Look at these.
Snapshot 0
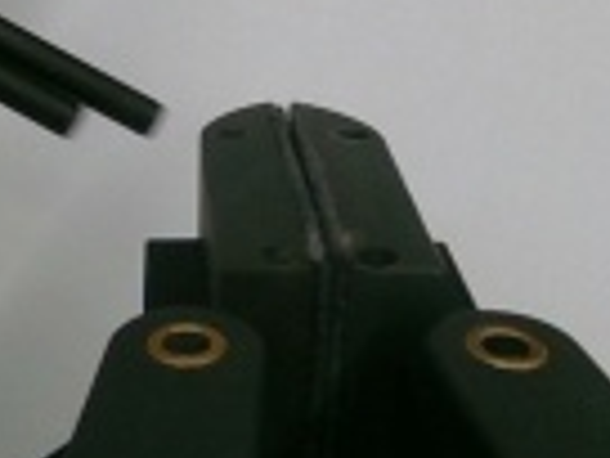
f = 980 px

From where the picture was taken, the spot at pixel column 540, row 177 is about 0.19 meters away.
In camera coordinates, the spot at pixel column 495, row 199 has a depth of 0.19 meters.
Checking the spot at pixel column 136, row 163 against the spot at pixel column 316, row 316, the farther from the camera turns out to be the spot at pixel column 136, row 163.
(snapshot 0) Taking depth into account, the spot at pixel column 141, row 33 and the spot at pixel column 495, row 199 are 0.07 meters apart.
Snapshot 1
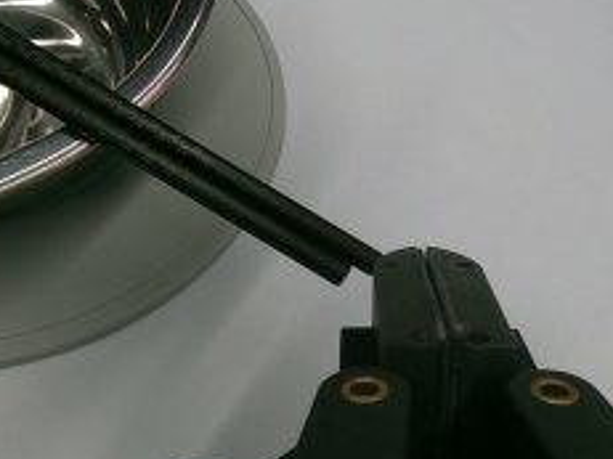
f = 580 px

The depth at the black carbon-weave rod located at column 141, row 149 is 0.11 meters.
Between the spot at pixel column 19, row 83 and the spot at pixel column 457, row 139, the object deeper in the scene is the spot at pixel column 457, row 139.
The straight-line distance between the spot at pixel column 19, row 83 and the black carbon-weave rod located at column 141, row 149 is 0.03 meters.
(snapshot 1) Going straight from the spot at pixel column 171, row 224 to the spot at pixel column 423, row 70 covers 0.10 meters.
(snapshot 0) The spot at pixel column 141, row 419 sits 0.06 meters from the camera.
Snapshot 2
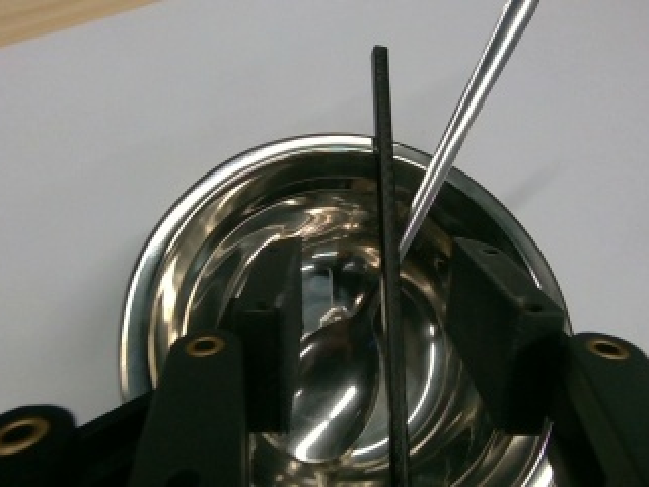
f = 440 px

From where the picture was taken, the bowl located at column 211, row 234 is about 0.15 meters away.
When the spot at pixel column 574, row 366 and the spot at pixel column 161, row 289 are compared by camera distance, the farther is the spot at pixel column 161, row 289.
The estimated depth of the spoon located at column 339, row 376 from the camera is 0.15 meters.
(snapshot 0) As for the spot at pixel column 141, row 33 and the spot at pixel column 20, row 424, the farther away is the spot at pixel column 141, row 33.
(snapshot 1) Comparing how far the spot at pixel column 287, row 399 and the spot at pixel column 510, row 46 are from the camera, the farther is the spot at pixel column 510, row 46.
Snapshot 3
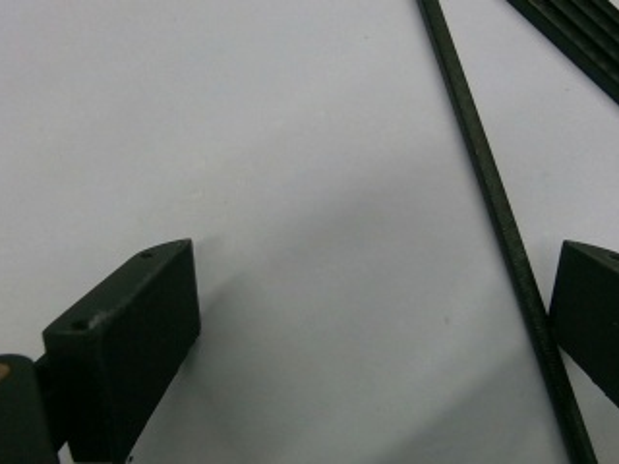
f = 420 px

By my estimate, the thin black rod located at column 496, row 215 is 0.11 meters from the camera.
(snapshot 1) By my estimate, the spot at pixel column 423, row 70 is 0.20 meters from the camera.
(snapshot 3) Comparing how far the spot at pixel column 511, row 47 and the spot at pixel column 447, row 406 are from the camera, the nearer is the spot at pixel column 447, row 406.
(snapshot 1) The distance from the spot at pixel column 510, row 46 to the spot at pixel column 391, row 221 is 0.09 meters.
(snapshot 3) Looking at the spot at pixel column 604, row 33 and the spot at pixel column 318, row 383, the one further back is the spot at pixel column 604, row 33.
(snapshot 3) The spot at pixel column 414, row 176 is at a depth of 0.11 meters.
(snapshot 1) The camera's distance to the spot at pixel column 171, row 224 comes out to 0.16 meters.
